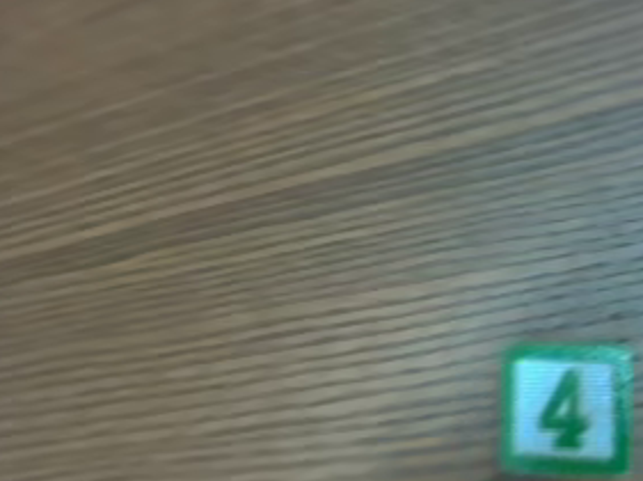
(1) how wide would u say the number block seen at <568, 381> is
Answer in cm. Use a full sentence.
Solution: The width of the number block seen at <568, 381> is 2.8 cm.
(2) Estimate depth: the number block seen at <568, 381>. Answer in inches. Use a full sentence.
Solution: In this image, the depth of the number block seen at <568, 381> is roughly 6.7 in.
